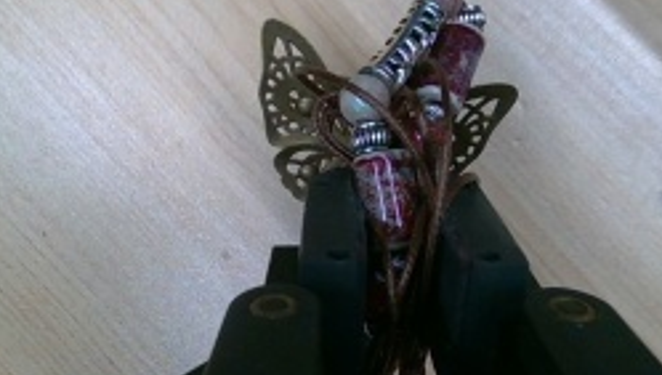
brass butterfly charm visible? Return a boolean. -> true
